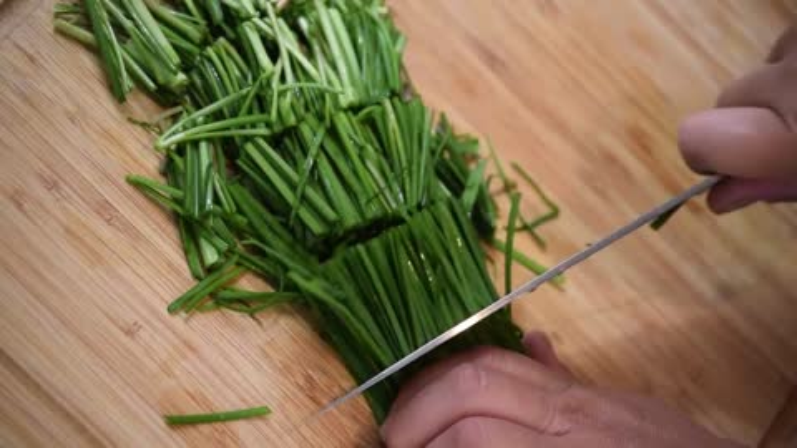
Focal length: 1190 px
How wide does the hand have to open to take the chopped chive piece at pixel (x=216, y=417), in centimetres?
0.4 cm

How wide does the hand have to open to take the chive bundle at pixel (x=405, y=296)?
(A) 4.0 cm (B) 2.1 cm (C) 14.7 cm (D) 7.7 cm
D

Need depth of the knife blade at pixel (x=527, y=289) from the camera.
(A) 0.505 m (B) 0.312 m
A

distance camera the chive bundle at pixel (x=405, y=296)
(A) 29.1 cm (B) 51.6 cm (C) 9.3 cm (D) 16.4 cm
B

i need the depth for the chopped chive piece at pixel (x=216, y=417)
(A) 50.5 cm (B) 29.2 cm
A

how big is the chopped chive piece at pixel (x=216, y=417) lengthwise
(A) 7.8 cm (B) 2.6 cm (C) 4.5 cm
C

